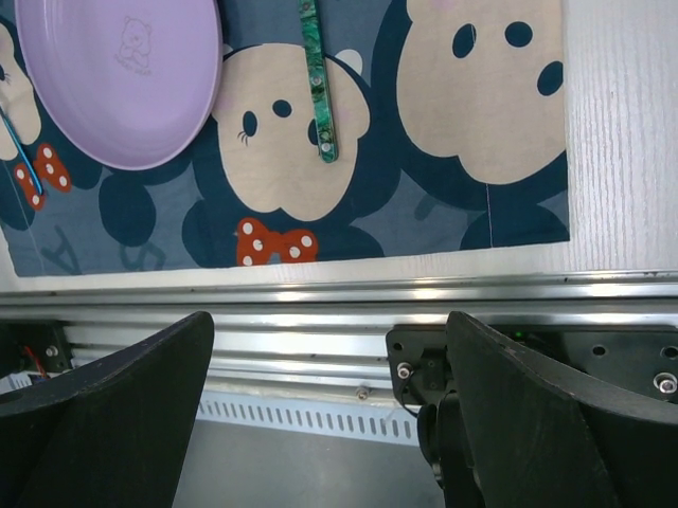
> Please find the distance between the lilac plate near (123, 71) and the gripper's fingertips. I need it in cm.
32.2
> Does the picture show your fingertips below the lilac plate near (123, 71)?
yes
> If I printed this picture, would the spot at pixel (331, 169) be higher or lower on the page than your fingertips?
higher
